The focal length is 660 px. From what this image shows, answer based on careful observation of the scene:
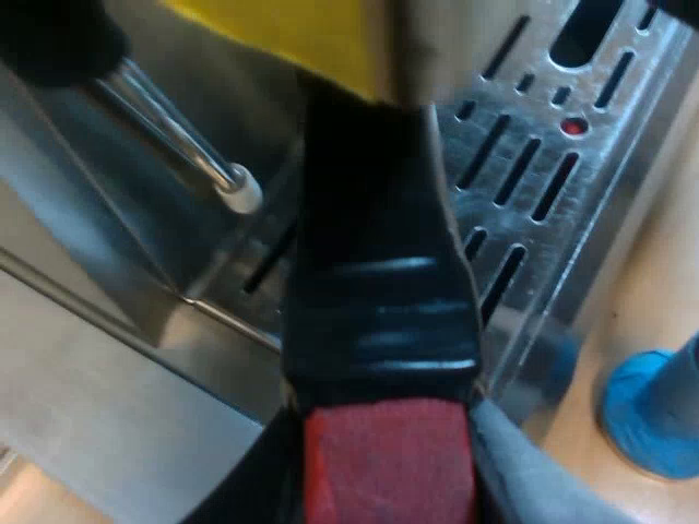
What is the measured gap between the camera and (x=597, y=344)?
28.5cm

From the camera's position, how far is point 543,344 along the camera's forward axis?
0.760 ft

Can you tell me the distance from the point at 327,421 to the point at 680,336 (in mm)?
244

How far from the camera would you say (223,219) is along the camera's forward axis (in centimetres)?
24.9

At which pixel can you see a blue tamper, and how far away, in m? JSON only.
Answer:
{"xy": [655, 415], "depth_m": 0.243}

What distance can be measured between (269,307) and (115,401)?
0.209ft

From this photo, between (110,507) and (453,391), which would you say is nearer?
(453,391)

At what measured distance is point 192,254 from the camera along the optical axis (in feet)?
0.80

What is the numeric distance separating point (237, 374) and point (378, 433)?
0.528 ft

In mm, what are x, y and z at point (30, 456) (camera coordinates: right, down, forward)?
(-114, 62, 231)

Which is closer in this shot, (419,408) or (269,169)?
(419,408)

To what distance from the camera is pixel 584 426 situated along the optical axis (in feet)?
0.88

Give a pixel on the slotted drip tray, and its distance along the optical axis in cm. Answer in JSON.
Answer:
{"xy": [546, 164], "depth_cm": 26.4}

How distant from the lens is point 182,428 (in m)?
0.23

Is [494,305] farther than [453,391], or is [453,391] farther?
[494,305]

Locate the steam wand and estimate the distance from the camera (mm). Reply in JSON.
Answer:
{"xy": [175, 137], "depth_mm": 195}

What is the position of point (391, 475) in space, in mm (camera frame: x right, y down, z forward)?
(4, 25, 83)

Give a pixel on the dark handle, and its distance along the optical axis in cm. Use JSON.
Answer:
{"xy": [377, 251], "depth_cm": 9.2}

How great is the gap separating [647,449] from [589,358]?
4.6 cm

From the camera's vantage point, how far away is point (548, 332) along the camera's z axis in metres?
0.23

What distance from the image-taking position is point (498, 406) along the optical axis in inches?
3.90
